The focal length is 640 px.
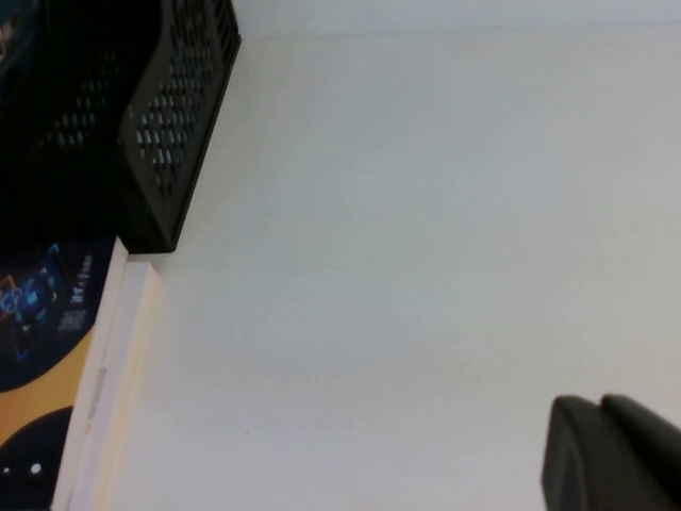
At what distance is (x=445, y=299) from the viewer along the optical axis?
1.302 feet

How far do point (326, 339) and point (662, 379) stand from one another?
0.617 ft

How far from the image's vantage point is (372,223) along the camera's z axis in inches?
17.32

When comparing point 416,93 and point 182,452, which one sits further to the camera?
point 416,93

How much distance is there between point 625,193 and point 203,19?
0.333 metres

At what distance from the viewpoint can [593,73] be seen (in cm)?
52.1

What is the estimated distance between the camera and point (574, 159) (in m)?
0.464

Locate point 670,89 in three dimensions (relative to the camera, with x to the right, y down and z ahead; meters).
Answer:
(0.257, -0.138, 0.503)

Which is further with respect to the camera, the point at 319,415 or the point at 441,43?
the point at 441,43

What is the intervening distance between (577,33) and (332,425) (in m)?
0.407

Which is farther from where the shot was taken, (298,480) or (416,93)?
(416,93)

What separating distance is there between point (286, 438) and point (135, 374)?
100 millimetres

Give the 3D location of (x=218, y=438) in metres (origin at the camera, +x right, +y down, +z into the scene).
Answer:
(-0.065, 0.092, 0.352)

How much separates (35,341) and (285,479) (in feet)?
0.527

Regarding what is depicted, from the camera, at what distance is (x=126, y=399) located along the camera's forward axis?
14.40 inches

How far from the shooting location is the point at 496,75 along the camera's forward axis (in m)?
0.529

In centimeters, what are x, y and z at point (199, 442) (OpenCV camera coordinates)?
(-7.5, 9.4, 35.1)

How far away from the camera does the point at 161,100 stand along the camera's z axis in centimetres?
42.2

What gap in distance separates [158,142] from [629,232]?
1.014 feet

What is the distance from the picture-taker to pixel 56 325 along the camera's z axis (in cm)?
37.0

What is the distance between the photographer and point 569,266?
40.6cm
